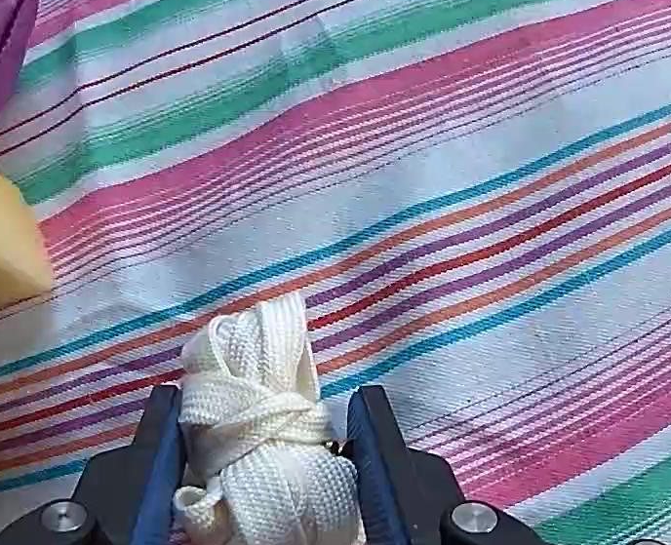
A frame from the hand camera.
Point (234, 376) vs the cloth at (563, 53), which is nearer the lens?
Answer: point (234, 376)
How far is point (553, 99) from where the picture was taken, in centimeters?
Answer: roughly 14.7 cm
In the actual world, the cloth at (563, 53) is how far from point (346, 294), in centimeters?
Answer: roughly 9.2 cm
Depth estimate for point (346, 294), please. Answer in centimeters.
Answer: roughly 13.7 cm
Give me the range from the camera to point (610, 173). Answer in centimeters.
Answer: roughly 13.9 cm
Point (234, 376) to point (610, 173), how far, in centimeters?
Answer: roughly 10.3 cm
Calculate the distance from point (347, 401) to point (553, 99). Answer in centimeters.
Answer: roughly 9.3 cm
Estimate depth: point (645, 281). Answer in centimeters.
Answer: roughly 13.0 cm
